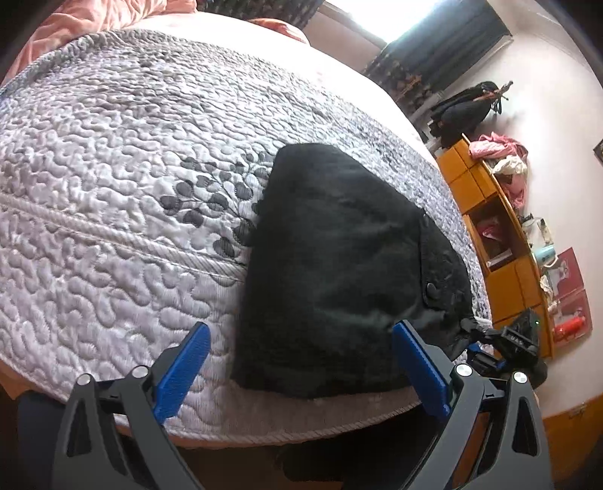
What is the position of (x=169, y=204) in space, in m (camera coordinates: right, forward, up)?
(-0.140, 0.214, 0.056)

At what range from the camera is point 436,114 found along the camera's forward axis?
1.939 metres

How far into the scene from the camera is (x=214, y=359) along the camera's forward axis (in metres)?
0.186

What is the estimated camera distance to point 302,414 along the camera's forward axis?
0.648 ft

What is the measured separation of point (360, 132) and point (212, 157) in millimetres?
421

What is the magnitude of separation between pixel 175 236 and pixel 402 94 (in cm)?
363.4

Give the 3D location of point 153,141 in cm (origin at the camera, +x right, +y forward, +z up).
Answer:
(-18.6, 22.2, 14.6)

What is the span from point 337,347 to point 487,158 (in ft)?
7.914

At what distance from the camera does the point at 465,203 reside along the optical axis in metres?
1.707

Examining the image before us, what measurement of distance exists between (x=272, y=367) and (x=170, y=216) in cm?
17.5

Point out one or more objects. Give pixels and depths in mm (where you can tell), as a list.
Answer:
- black pants (339, 271)
- grey quilted bedspread (113, 189): 180 mm
- dark curtain (445, 42)

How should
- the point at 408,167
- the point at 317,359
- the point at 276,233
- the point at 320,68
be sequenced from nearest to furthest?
the point at 317,359 < the point at 276,233 < the point at 408,167 < the point at 320,68

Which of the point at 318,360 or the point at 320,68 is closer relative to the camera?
the point at 318,360

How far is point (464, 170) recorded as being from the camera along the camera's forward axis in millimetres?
1726

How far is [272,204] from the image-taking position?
0.732 ft

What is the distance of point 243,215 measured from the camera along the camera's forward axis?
0.894 feet

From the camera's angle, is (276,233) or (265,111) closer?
(276,233)

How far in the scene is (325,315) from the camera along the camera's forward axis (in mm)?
179
